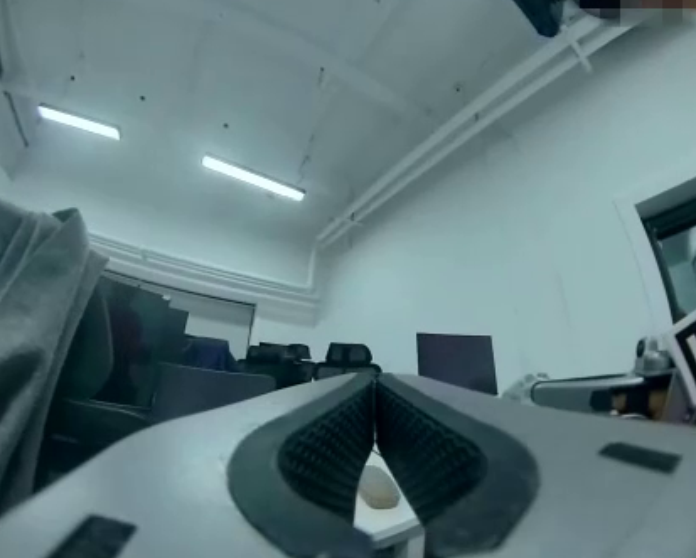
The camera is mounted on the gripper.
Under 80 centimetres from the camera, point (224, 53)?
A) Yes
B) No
B
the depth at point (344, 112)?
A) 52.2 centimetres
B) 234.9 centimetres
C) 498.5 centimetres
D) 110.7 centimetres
B
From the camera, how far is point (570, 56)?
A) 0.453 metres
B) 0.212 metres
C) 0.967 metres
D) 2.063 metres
C
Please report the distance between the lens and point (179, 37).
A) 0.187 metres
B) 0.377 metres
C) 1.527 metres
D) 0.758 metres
C
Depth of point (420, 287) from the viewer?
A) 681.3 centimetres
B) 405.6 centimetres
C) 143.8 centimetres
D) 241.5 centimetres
D
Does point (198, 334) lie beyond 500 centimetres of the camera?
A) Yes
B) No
B
